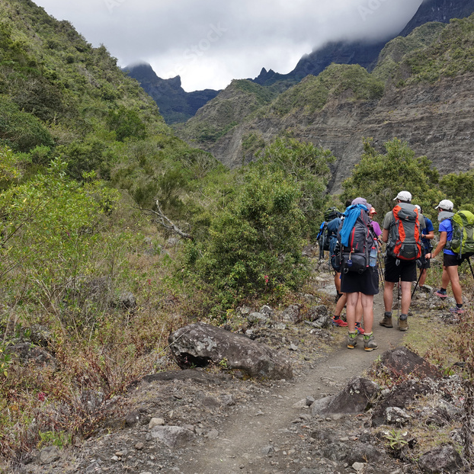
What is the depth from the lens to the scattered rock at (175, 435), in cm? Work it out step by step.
Opposite edges: (151, 436), (194, 437)
Physical size parallel to the image plane ≈ 35.9 cm
Size in the image = √((194 − 151)² + (437 − 436)²) = 43 px
Focal length ≈ 370 px
Depth = focal length × physical size / size in the image = 370 × 35.9 / 43 = 308.9 cm
